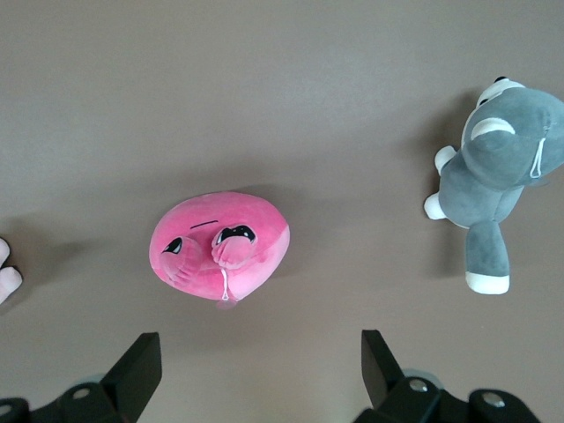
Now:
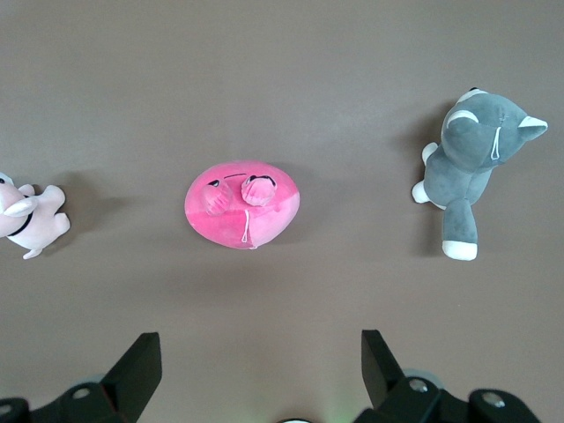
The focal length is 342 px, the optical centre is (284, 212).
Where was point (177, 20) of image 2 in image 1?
[110, 14]
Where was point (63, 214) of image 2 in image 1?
[11, 268]
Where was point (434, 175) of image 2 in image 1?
[452, 191]
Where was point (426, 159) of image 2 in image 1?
[440, 168]
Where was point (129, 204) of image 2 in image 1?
[88, 248]
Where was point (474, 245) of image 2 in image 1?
[506, 277]
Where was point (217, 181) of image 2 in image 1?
[179, 242]
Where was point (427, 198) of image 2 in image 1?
[444, 215]
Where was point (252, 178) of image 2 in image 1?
[224, 235]
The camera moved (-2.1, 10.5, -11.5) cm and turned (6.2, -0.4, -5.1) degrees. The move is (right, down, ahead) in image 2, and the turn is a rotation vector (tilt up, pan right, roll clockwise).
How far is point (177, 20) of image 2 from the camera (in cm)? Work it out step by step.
Match in image 1: (110, 14)
Lens distortion: small
Without the rotation = (110, 14) rotated by (-6.2, 0.4, 5.1) degrees = (138, 48)
Disparity in x = 138 − 177 = -39 px
Pixels from centre = 138 − 284 = -146 px
Depth = (focal length × move right − pixels from centre × move ahead) ÷ disparity = (342 × (-2.1) − (-146) × (-11.5)) ÷ (-39) = (-718.2 − 1679) ÷ (-39) = -2397.2 ÷ (-39) = 61.5 cm
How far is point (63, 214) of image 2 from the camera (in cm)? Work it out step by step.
Match in image 1: (11, 268)
Lens distortion: small
Without the rotation = (11, 268) rotated by (-6.2, 0.4, 5.1) degrees = (4, 281)
Disparity in y = 281 − 214 = 67 px
Pixels from centre = 281 − 212 = 69 px
Depth = (focal length × move down − pixels from centre × move ahead) ÷ disparity = (342 × 10.5 − 69 × (-11.5)) ÷ 67 = (3591 − (-793.5)) ÷ 67 = 4384.5 ÷ 67 = 65.4 cm
